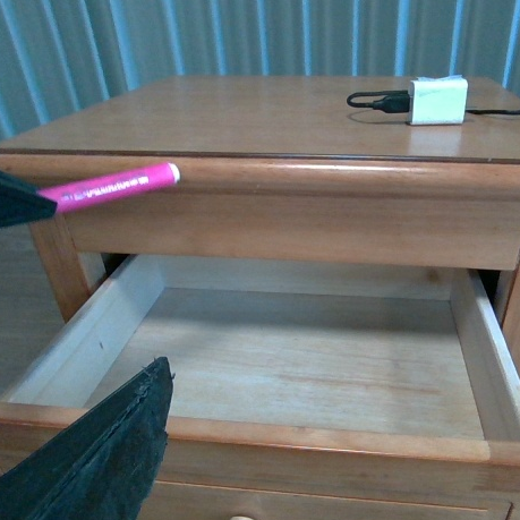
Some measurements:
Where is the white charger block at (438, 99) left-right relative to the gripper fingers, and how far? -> right 9.8 cm
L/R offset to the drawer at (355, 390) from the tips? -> right 2.9 cm
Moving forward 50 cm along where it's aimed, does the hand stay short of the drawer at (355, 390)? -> no
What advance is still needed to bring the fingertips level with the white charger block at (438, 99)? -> 32.5 cm
